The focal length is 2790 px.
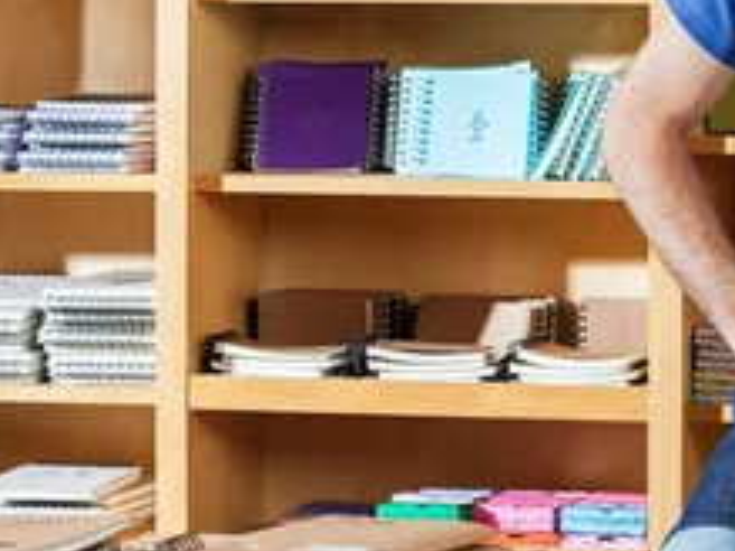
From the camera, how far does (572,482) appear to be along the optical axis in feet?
15.7

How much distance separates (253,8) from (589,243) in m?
0.70

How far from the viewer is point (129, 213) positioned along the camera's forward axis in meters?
4.98

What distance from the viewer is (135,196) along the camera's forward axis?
5.00 metres

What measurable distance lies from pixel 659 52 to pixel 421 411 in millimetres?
1428

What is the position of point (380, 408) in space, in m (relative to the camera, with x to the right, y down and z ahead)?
(0.02, 0.21, 4.44)

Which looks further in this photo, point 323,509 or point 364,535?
point 323,509

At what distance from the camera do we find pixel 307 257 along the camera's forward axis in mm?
4893

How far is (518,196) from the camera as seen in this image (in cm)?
444

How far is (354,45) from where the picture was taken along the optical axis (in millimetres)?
4849

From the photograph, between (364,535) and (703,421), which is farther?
(703,421)

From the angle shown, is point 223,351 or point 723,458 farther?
point 223,351

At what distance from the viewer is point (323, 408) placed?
4.48 meters

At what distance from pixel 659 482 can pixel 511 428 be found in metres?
0.48

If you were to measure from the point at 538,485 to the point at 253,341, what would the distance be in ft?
1.84

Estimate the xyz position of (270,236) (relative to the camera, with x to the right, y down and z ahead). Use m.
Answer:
(-0.17, -0.07, 4.91)

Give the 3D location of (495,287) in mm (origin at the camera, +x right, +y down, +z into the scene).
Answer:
(220, 20, 4815)

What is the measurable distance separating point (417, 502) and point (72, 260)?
0.88 metres

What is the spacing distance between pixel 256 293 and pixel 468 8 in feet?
2.02

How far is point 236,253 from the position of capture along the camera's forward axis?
4.75 m

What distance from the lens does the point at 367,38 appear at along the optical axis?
485cm
